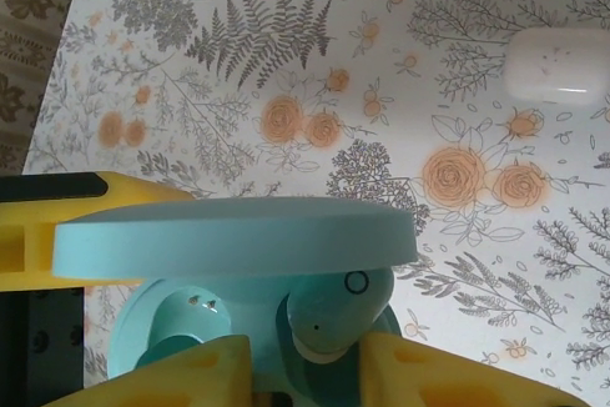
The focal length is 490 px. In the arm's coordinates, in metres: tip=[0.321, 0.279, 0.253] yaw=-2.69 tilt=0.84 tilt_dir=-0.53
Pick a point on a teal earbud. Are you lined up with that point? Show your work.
Teal earbud: pixel (328, 327)
Where the gripper would land, going straight down: (306, 356)
Gap right in the picture ≈ 0.007 m
Gap up in the picture ≈ 0.005 m
Picture right, in the arm's axes = (cos(yaw), sin(yaw)) = (cos(-2.69), sin(-2.69)) = (-0.900, -0.436)
Picture up, in the arm's axes = (-sin(yaw), cos(yaw)) = (0.436, -0.900)
Move = gap right · picture right + gap up · picture up = 0.007 · (-0.900, -0.436) + 0.005 · (0.436, -0.900) = (-0.004, -0.008) m
Target = tip + move = (0.321, 0.279) + (-0.004, -0.008) = (0.317, 0.271) m
Length of the move = √((-0.004)² + (-0.008)²) = 0.009 m
Lined up (within 0.02 m)? 0.009 < 0.02, so yes
